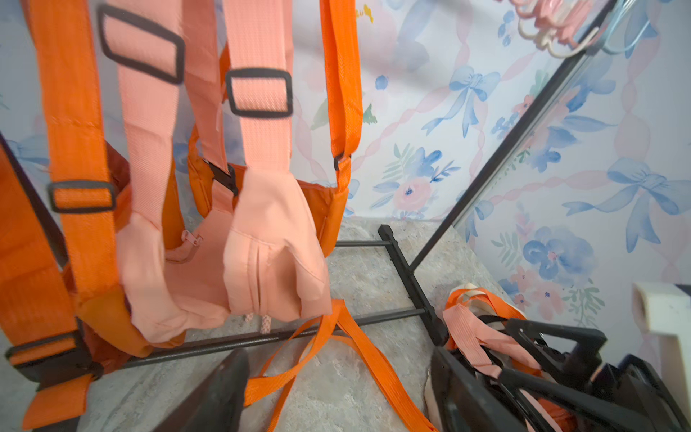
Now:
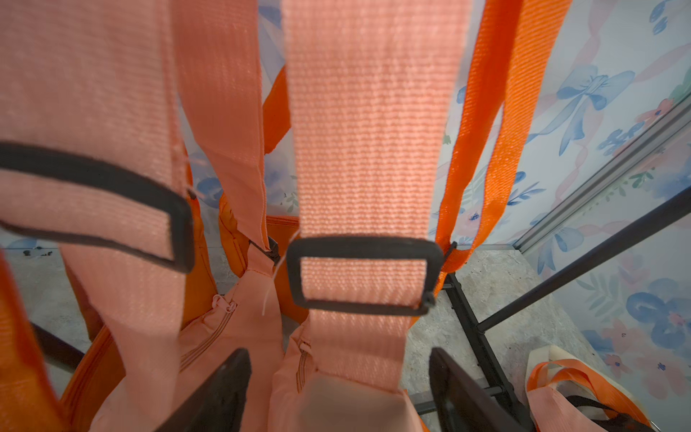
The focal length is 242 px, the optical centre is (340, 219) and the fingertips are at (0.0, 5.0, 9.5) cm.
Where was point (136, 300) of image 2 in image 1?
[149, 107]
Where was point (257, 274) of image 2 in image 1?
[219, 213]
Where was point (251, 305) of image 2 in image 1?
[214, 239]
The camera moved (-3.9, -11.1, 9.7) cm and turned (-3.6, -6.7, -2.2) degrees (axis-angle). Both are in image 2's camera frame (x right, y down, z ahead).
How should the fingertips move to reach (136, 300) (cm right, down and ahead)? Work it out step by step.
In image 1: (149, 107)
Lens distortion: small, but non-square pixels can throw off triangulation
Depth by eye ≈ 8.0 cm
Right of the camera ≈ -6.8 cm
Down from the camera ≈ 2.5 cm
From the fingertips = (right, down, depth) − fingertips = (-6.8, 2.5, 8.0) − (0.0, 5.0, 9.5) = (-6.8, -2.5, -1.5) cm
Between the fingers? no
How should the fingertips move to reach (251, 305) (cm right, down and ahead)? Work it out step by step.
In image 1: (214, 239)
Lens distortion: small
With the camera's turn undone = (214, 239) rotated by (3.6, 6.7, 2.2) degrees = (248, 219)
Disparity in y = 219 − 305 = -86 px
Pixels from centre = 219 − 219 = 0 px
Depth = (focal length × move down − pixels from centre × move ahead) / disparity = (242 × (-11.1) − 0 × 9.7) / (-86) = (-2686.2 − 0) / (-86) = -2686.2 / (-86) = 31.2 cm
Right of the camera ≈ -11.5 cm
Down from the camera ≈ 10.3 cm
From the fingertips = (right, down, depth) − fingertips = (-11.5, 10.3, 31.2) − (0.0, 5.0, 9.5) = (-11.5, 5.3, 21.7) cm
Between the fingers? no
